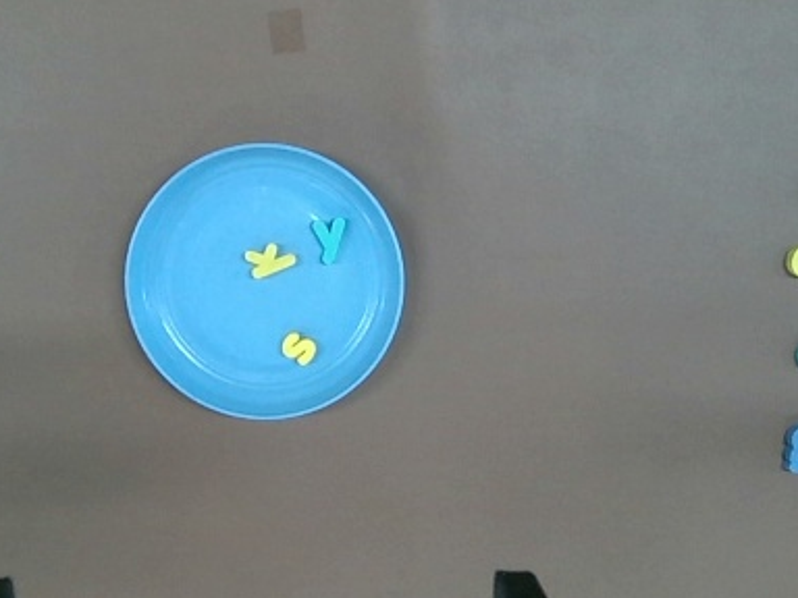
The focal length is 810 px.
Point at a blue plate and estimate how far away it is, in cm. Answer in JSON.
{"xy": [196, 329], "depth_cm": 59.5}
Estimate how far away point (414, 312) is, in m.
0.60
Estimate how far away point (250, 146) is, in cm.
56.0
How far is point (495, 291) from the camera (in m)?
0.60
